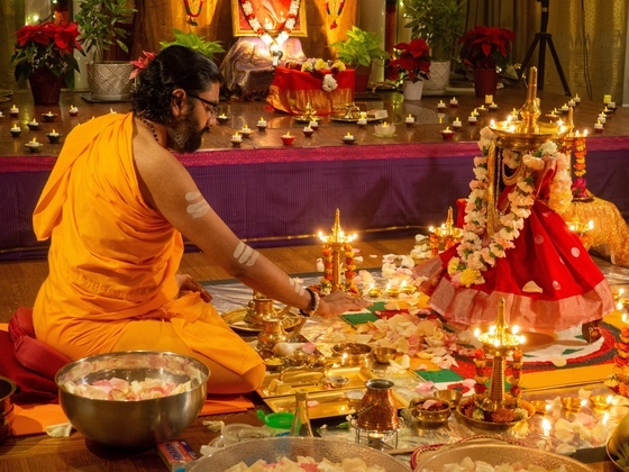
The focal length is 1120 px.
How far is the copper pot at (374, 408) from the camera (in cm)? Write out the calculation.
Edges: (377, 378), (377, 431)
Actual span ≈ 12.0 cm
Span in the image = 431 - 378 = 53 px
Depth = focal length · actual span / span in the image = 1120 · 12.0 / 53 = 253.6 cm
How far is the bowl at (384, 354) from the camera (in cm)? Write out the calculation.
Edges: (373, 354), (396, 354)
Actual span ≈ 6.3 cm
Span in the image = 396 - 373 = 23 px
Depth = focal length · actual span / span in the image = 1120 · 6.3 / 23 = 306.8 cm
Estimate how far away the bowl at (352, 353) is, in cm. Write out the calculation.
Edges: (332, 354), (372, 354)
Actual span ≈ 10.8 cm
Span in the image = 372 - 332 = 40 px
Depth = focal length · actual span / span in the image = 1120 · 10.8 / 40 = 302.4 cm
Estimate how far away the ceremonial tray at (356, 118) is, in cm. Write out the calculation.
Edges: (331, 120), (382, 117)
Actual span ≈ 24.6 cm
Span in the image = √((382 - 331)² + (120 - 117)²) = 51 px
Depth = focal length · actual span / span in the image = 1120 · 24.6 / 51 = 540.2 cm
